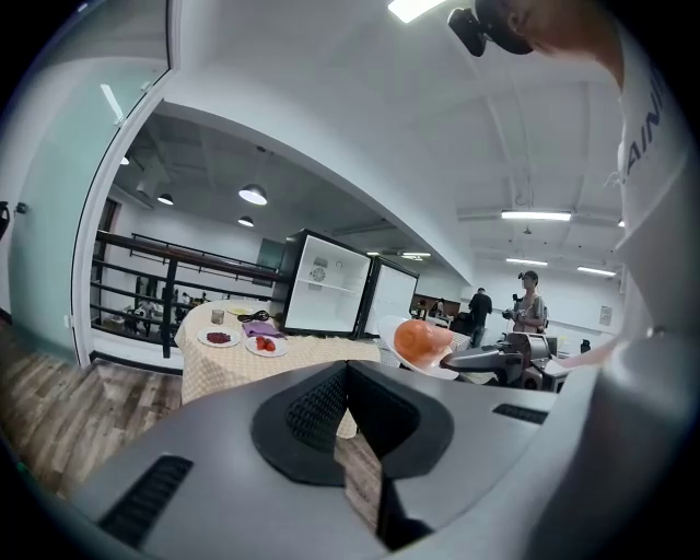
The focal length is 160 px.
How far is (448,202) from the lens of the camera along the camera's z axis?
318.3cm

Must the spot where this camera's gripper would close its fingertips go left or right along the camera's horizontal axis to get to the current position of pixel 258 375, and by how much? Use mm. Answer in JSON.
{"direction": "left", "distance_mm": 240}

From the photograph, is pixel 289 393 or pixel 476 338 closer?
pixel 289 393

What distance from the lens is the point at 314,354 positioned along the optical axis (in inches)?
22.38

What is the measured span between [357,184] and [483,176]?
102.83 inches

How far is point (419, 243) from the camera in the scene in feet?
9.054

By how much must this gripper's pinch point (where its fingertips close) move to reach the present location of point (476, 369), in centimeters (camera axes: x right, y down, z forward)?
(16.2, 6.5, 6.2)

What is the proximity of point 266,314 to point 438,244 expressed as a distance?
3.150 m

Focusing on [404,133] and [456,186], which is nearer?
[404,133]

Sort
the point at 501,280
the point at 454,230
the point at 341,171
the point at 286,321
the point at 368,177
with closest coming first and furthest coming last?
the point at 286,321 < the point at 341,171 < the point at 368,177 < the point at 454,230 < the point at 501,280

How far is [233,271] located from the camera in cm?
114.3

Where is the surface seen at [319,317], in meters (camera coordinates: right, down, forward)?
(-0.158, 0.206, 0.894)

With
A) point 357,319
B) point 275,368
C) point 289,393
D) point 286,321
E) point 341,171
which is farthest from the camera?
point 341,171

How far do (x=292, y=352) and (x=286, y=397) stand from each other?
543mm

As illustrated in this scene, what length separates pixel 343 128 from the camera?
143.8 cm

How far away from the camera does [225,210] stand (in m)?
4.084

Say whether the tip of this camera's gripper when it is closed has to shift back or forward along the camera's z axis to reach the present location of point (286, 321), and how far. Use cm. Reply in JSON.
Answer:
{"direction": "forward", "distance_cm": 53.6}

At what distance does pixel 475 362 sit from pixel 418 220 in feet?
8.712

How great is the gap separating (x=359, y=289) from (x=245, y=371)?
2.133ft

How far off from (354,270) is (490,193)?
11.990 ft

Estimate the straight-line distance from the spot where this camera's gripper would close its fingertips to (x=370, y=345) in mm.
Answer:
754

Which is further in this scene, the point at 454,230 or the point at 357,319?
the point at 454,230

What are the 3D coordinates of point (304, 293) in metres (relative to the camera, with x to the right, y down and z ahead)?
(-0.240, 0.072, 0.885)

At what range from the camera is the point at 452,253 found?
136.30 inches

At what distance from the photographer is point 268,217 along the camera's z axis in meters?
4.847

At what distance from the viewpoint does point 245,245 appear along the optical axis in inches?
184.79

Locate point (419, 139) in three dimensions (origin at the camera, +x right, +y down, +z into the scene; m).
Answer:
(1.118, -2.229, 2.015)
